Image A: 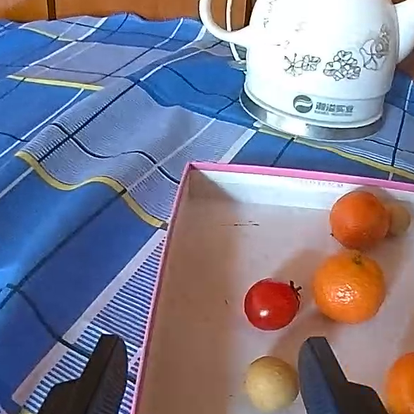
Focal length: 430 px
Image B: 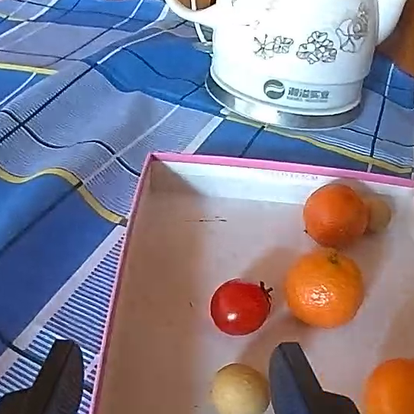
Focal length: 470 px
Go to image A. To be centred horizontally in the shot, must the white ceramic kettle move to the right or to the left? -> Left.
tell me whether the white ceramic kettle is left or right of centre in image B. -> Right.
